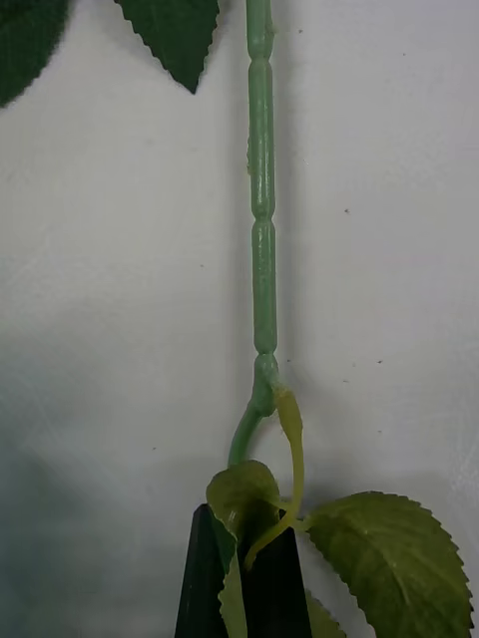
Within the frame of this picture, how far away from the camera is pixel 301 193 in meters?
0.090

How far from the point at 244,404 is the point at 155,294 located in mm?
36

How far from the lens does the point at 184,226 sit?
0.097 meters

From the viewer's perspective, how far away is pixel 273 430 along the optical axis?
9.9cm

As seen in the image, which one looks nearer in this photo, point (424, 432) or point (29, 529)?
point (424, 432)

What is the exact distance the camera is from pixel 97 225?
100 mm

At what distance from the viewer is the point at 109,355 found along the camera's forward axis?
0.104 metres

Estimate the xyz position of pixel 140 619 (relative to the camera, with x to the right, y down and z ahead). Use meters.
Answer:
(-0.027, 0.086, 0.111)

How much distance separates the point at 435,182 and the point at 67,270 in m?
0.092

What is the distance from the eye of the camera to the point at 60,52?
3.78 inches

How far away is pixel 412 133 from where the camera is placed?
0.283 feet

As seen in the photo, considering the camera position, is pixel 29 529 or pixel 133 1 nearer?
pixel 133 1

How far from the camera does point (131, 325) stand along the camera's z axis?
102 millimetres

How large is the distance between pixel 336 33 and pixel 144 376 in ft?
0.302

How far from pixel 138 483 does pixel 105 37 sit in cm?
11.5

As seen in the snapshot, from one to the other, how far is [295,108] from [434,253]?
0.046m

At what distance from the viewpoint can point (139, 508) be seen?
10.7 centimetres

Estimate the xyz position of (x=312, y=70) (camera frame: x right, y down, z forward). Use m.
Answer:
(0.017, -0.056, 0.086)

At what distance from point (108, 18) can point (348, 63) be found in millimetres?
58

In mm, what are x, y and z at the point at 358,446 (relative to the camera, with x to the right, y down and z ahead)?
(30, 31, 96)

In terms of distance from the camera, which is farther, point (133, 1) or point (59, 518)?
point (59, 518)
